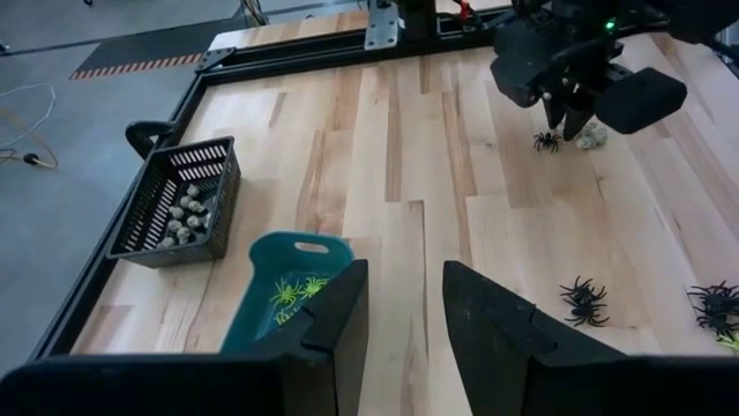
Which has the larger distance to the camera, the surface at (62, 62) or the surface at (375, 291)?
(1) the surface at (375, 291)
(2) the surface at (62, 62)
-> 2
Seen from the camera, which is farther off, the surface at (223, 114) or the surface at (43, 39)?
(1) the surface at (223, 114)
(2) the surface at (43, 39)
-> 2
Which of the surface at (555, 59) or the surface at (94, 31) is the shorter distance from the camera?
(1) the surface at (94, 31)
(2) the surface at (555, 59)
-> 2
